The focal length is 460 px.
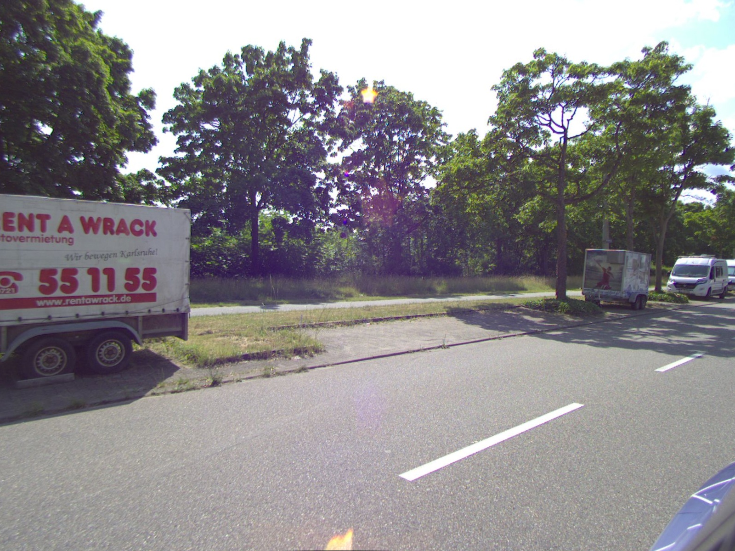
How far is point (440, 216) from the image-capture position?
33.2 m

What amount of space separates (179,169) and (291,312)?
49.6 ft

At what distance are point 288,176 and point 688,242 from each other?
65.4 metres

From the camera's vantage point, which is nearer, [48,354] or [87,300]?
[48,354]

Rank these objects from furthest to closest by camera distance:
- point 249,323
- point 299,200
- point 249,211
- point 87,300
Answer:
point 249,211 → point 299,200 → point 249,323 → point 87,300

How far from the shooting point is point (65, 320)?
229 inches

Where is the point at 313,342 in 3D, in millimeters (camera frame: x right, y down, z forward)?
(-976, 1165, 8252)

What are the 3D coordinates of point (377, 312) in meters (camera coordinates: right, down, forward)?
(0.27, 1.01, 13.06)

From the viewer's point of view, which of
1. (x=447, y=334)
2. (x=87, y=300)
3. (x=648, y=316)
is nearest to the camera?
(x=87, y=300)

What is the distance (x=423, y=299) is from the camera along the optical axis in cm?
1830

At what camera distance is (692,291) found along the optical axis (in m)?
27.6

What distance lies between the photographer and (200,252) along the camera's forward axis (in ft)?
85.4

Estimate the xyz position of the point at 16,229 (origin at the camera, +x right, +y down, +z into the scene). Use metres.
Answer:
(-4.35, -0.55, 5.39)

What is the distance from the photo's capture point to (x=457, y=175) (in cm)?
1894

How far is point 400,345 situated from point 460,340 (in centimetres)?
156

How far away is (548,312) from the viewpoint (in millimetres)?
16269

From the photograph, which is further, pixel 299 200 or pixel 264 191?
pixel 264 191

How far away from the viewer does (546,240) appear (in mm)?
49024

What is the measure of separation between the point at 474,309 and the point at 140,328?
1134cm

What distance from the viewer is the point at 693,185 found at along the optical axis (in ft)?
85.5

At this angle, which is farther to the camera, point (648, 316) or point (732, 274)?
point (732, 274)

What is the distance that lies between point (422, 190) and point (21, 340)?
84.6 ft

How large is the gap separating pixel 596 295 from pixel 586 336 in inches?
330
